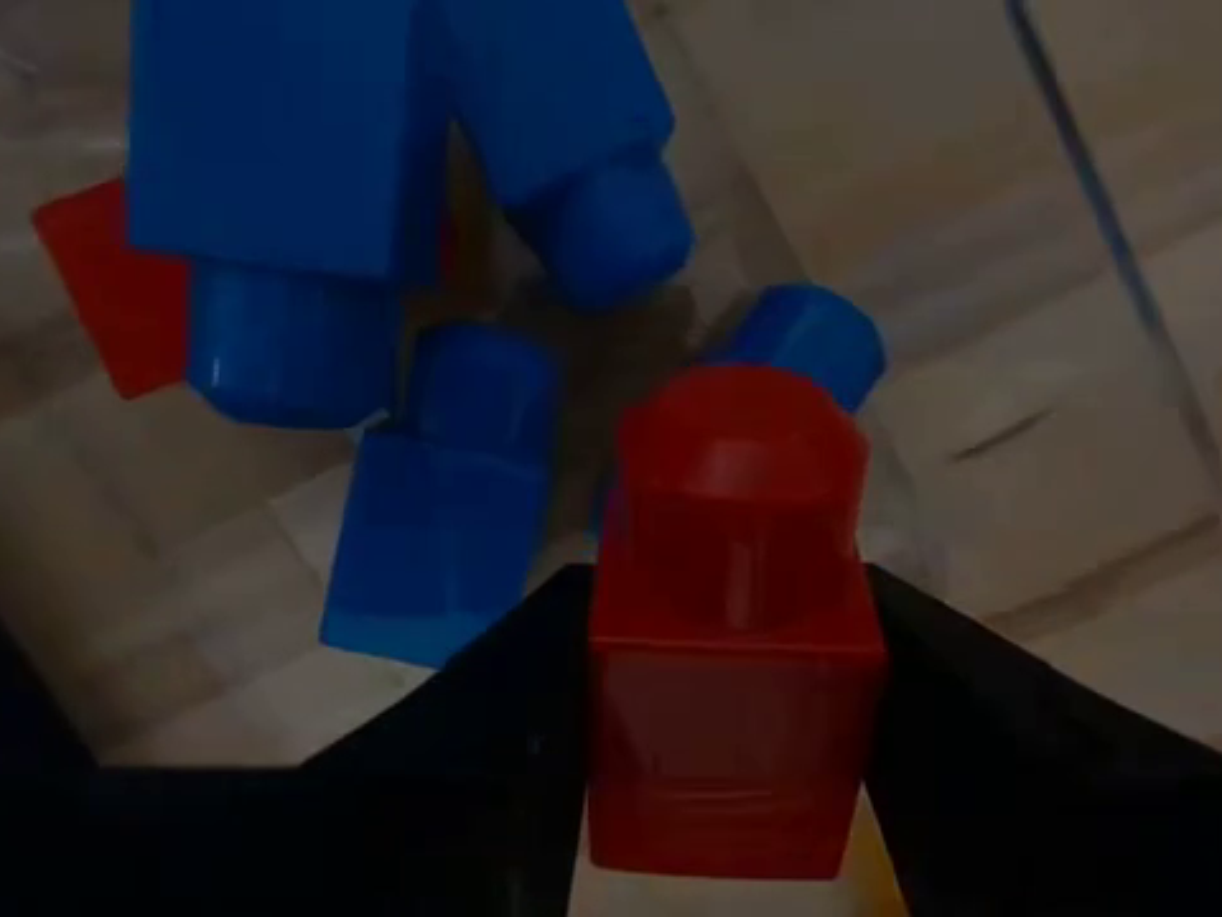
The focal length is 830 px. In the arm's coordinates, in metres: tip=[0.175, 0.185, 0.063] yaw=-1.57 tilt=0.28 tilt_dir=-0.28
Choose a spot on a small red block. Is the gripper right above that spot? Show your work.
Small red block: at (731, 640)
Spot straight below the gripper: (731, 610)
Error right in the image: about -0.004 m
Error up in the image: about 0.003 m
Image right, in the arm's axes = (cos(yaw), sin(yaw)) = (cos(-1.57), sin(-1.57)) = (0.001, -1.000)
Image up, in the arm's axes = (-sin(yaw), cos(yaw)) = (1.000, 0.001)
Move = error right * image right + error up * image up = -0.004 * (0.001, -1.000) + 0.003 * (1.000, 0.001) = (0.003, 0.004) m
Goal = tip + move = (0.175, 0.185) + (0.003, 0.004) = (0.178, 0.189) m
Distance to move = sqrt(0.003^2 + 0.004^2) = 0.005 m
Lined up (within 0.02 m)? 0.005 < 0.02, so yes
